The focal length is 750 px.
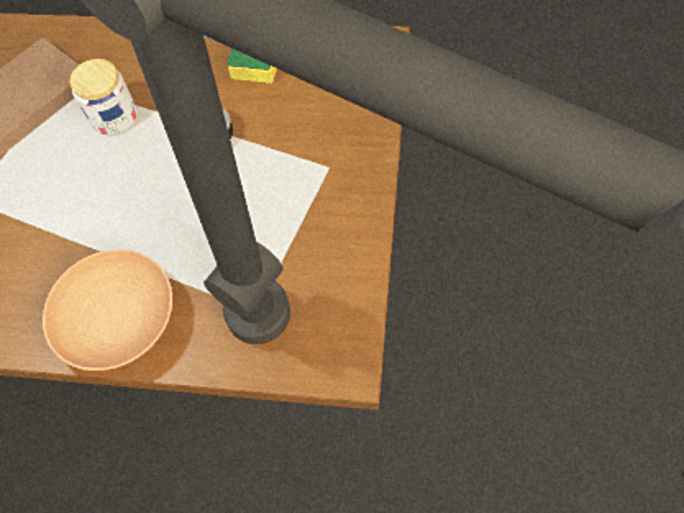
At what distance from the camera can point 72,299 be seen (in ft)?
3.442

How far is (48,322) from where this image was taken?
39.87 inches

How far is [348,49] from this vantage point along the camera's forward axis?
43.1cm

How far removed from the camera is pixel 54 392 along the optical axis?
6.263ft

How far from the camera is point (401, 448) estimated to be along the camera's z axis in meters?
1.799

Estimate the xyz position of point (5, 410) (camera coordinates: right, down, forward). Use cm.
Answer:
(-84.6, 38.7, 189.5)

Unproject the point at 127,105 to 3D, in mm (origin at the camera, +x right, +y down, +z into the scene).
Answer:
(-339, -238, 1166)

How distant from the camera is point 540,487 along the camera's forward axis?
1742 millimetres

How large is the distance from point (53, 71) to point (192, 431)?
96.7 centimetres

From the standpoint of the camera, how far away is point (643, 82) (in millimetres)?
2250

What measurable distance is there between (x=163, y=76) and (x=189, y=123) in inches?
2.39

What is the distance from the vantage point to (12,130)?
1.176 m

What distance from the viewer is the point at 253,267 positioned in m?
0.868

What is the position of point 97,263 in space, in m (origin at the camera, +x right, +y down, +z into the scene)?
(-0.346, 0.009, 1.057)
